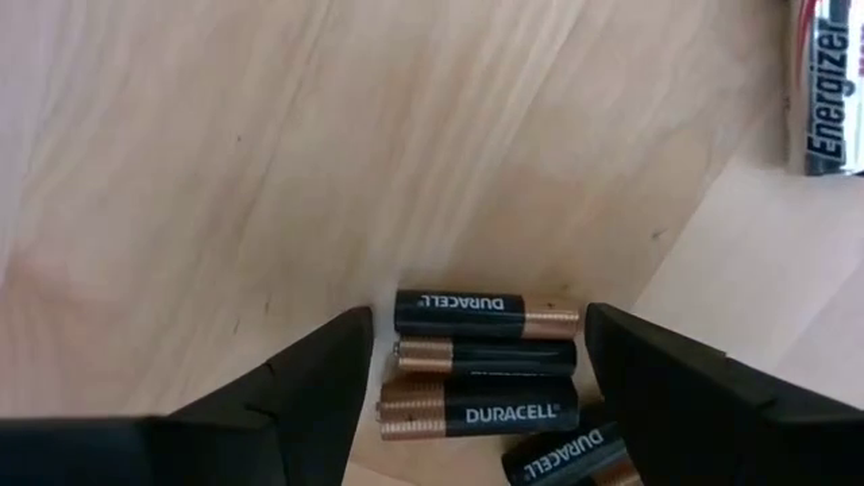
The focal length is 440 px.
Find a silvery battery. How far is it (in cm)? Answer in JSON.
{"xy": [826, 66], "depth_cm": 8.3}
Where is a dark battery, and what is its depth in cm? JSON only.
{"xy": [434, 312], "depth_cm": 9.8}
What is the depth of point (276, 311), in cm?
10.7
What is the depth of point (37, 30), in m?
0.09
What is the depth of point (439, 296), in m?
0.10
